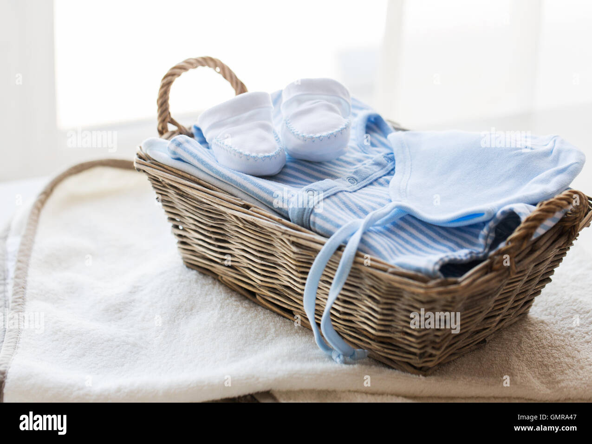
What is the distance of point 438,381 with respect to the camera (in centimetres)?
67

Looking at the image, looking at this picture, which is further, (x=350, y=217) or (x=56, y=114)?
(x=56, y=114)

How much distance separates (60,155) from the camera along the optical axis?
146cm

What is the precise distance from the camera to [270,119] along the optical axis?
0.85 m

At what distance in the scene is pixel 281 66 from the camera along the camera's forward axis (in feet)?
5.51

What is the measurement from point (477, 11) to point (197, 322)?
1.12 m

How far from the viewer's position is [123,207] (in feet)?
3.72

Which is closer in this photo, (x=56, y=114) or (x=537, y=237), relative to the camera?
(x=537, y=237)

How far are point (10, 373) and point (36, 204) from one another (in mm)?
449

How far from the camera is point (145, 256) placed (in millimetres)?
987

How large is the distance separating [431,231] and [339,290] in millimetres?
156

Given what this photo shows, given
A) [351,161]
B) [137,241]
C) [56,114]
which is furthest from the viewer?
[56,114]

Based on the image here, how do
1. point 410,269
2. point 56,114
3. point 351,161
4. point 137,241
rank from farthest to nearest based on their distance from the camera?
1. point 56,114
2. point 137,241
3. point 351,161
4. point 410,269

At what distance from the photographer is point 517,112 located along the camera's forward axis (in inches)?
60.3

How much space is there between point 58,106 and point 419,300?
1.13 m

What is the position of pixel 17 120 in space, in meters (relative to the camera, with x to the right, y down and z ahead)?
(-0.63, -0.23, 1.35)

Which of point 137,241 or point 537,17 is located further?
point 537,17

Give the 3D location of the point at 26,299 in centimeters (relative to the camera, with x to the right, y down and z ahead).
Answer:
(-38, 11, 83)

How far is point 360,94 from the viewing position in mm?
2048

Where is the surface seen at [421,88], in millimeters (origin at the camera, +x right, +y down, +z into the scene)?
(342, -364, 1605)

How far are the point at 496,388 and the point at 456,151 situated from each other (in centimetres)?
31

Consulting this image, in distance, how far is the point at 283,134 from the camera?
0.84 metres

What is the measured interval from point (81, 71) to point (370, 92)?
1022 mm
